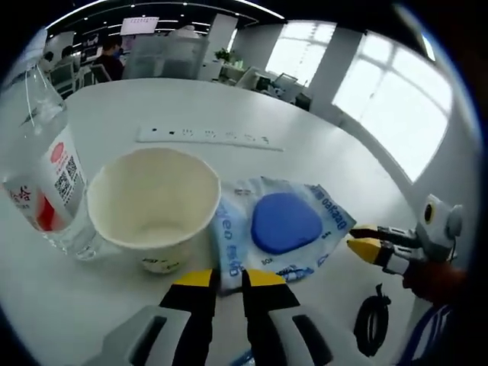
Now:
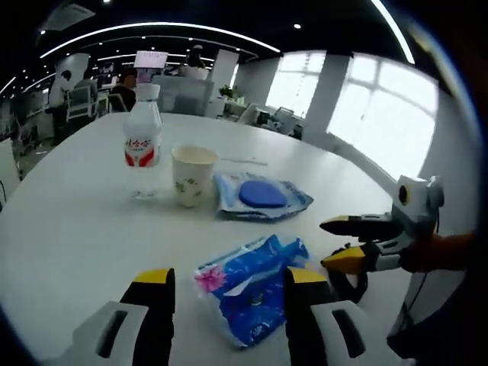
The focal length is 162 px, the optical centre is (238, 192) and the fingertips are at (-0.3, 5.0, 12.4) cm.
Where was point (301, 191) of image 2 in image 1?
[338, 207]
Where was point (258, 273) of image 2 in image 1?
out of view
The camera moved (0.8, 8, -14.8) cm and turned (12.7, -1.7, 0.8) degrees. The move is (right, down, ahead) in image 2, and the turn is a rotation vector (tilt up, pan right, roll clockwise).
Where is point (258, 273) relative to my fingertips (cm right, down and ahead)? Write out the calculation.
In image 1: out of view, so can't triangulate
Estimated depth ~ 13.5 cm
Right of the camera ~ 1.8 cm
Down from the camera ~ 7.4 cm
From the fingertips = (right, down, depth) - fingertips = (1.8, 7.4, 13.5) - (-0.3, 5.0, 12.4) = (2.1, 2.4, 1.1) cm
Would closing now pinch that exact spot? no
